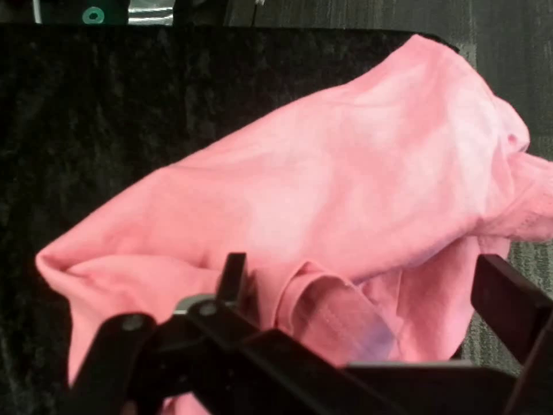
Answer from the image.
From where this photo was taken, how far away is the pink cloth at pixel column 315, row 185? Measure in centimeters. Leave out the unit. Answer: 19.5
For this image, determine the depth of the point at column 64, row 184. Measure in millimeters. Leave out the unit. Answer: 244
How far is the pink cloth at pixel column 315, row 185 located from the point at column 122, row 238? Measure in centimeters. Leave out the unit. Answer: 9.1
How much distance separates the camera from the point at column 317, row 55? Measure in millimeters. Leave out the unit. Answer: 266
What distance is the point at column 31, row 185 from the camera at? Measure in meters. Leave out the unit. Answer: 0.244
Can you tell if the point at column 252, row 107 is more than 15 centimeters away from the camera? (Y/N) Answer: Y
